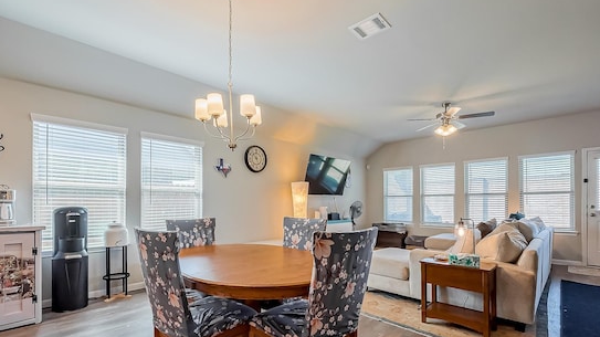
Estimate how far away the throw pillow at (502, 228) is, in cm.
309.8
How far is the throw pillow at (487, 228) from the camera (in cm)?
364.1
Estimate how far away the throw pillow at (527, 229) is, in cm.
321.7
